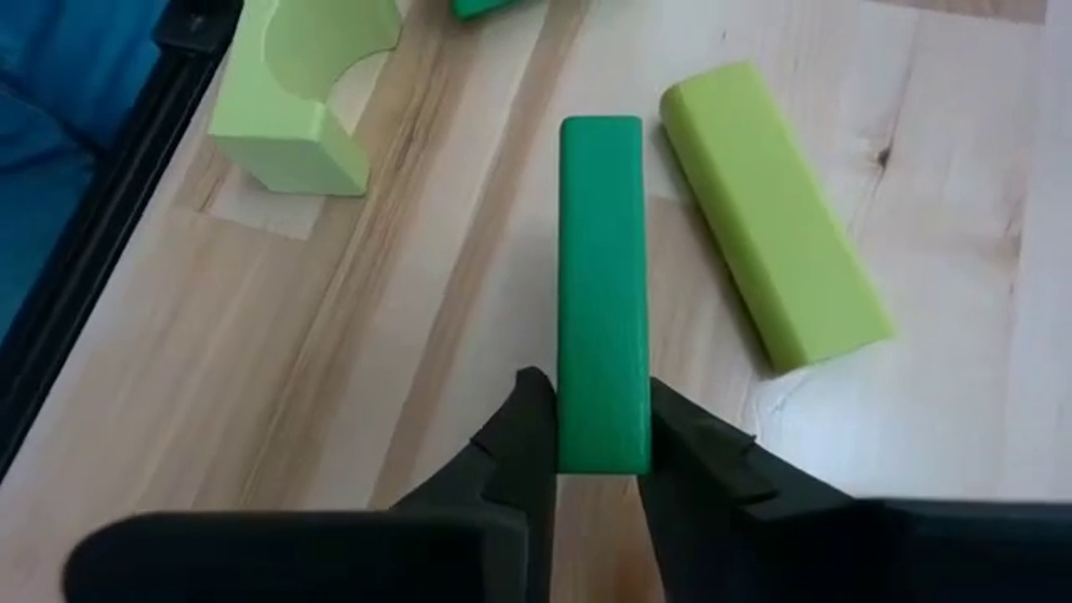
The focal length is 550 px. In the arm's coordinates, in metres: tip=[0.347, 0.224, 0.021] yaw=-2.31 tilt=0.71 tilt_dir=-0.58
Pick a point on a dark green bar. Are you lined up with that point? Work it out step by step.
Dark green bar: pixel (605, 278)
Going straight down, the gripper lands at: (596, 397)
Error right in the picture ≈ 0.002 m
Error up in the picture ≈ 0.014 m
Picture right, in the arm's axes = (cos(yaw), sin(yaw)) = (cos(-2.31), sin(-2.31)) = (-0.674, -0.739)
Picture up, in the arm's axes = (-sin(yaw), cos(yaw)) = (0.739, -0.674)
Move = error right × picture right + error up × picture up = 0.002 × (-0.674, -0.739) + 0.014 × (0.739, -0.674) = (0.009, -0.011) m
Target = tip + move = (0.347, 0.224) + (0.009, -0.011) = (0.356, 0.213) m
Length of the move = √(0.009² + (-0.011)²) = 0.014 m
Lined up (within 0.02 m)? 0.014 < 0.02, so yes
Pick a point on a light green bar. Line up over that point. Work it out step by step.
Light green bar: pixel (774, 210)
Going straight down, the gripper lands at: (596, 397)
Error right in the picture ≈ 0.042 m
Error up in the picture ≈ 0.043 m
Picture right, in the arm's axes = (cos(yaw), sin(yaw)) = (cos(-2.31), sin(-2.31)) = (-0.674, -0.739)
Picture up, in the arm's axes = (-sin(yaw), cos(yaw)) = (0.739, -0.674)
Move = error right × picture right + error up × picture up = 0.042 × (-0.674, -0.739) + 0.043 × (0.739, -0.674) = (0.003, -0.060) m
Target = tip + move = (0.347, 0.224) + (0.003, -0.060) = (0.350, 0.164) m
Length of the move = √(0.003² + (-0.060)²) = 0.060 m
Already lined up (within 0.02 m)? 0.060 ≥ 0.02, so no
